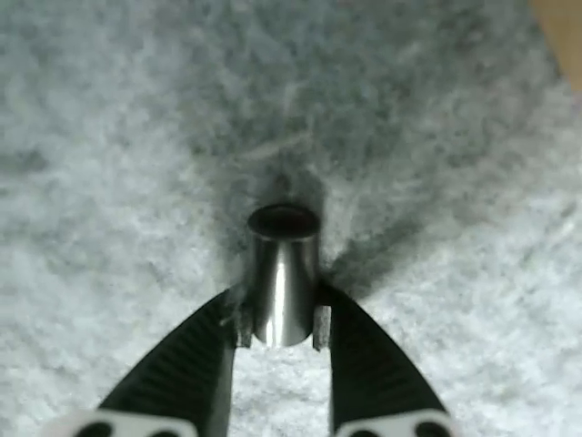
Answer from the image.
If I'm looking through this camera, how far away is the spot at pixel x=138, y=205? Tell me briefly.
=> That's 10.8 cm.
If I'm looking through this camera, how far away is the box @ x=559, y=27? Tell me briefly.
=> That's 8.0 cm.
If I'm looking through this camera, how far away is the shiny metal sleeve @ x=284, y=274? Tell me briefly.
=> That's 9.4 cm.
If I'm looking through this camera, how far away is the spot at pixel x=389, y=137? Tell me briefly.
=> That's 9.3 cm.
If I'm looking through this camera, how far away is the spot at pixel x=466, y=42? Tell me briefly.
=> That's 8.3 cm.
